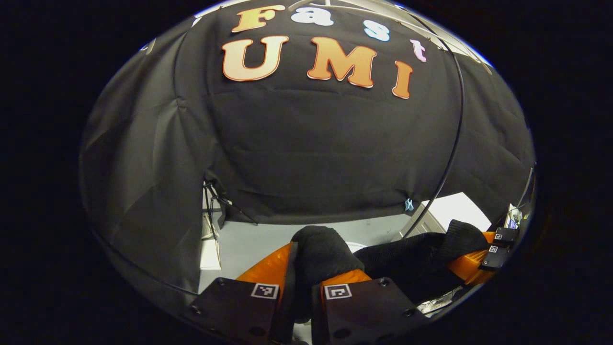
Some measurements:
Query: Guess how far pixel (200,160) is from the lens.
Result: 74.3 cm.
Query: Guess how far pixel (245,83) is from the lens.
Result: 55.7 cm.
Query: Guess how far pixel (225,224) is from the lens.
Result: 118.0 cm.
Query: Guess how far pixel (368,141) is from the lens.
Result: 77.9 cm.
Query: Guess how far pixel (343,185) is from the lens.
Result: 98.2 cm.
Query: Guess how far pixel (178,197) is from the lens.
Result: 62.6 cm.
